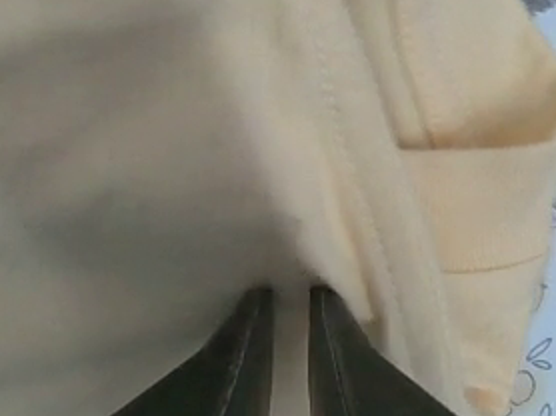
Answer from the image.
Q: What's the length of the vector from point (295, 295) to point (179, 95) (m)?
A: 0.042 m.
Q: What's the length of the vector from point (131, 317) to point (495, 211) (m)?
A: 0.074 m.
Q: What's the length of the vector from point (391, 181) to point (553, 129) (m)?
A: 0.039 m.
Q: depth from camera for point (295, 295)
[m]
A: 0.142 m.
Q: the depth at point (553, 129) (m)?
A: 0.158 m.
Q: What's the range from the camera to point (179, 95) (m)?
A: 0.127 m.
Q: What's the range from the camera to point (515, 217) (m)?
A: 0.158 m.
